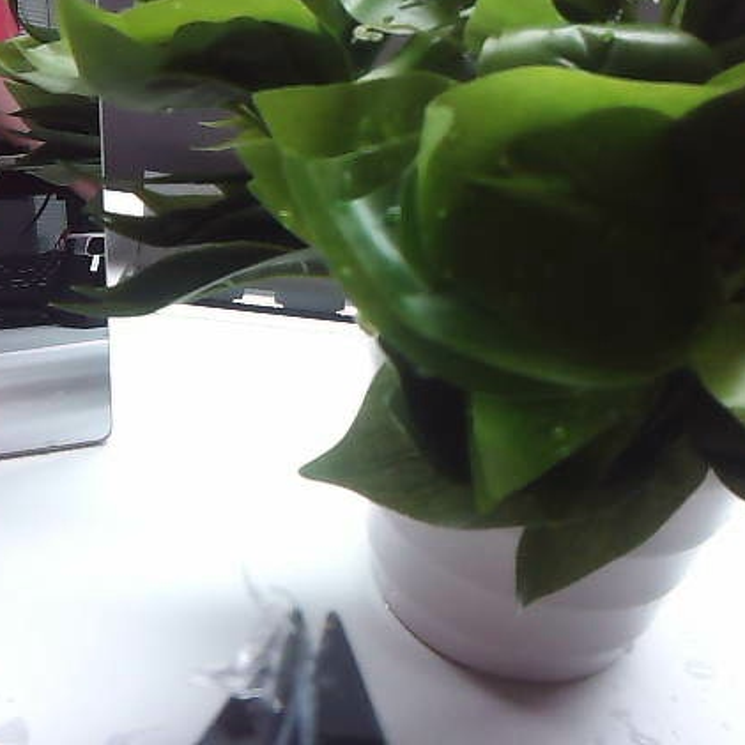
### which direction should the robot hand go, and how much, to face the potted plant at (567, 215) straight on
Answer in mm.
Shift 38 millimetres to the right and 31 millimetres up.

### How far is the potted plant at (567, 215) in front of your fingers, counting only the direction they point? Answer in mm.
Approximately 60 millimetres.

